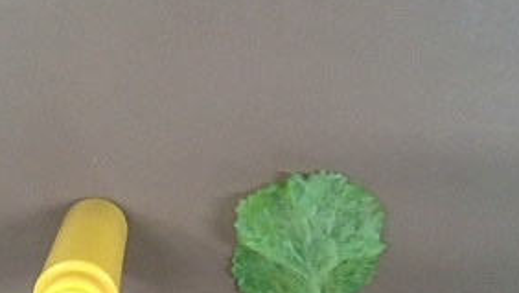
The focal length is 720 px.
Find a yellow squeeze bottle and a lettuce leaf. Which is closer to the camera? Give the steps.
Yellow squeeze bottle: pixel (76, 288), depth ≈ 37.6 cm
Lettuce leaf: pixel (310, 249), depth ≈ 50.8 cm
Compare the depths: 37.6 < 50.8
Closer to the camera: yellow squeeze bottle
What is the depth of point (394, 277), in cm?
53.4
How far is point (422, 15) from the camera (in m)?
0.492
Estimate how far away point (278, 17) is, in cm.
49.2
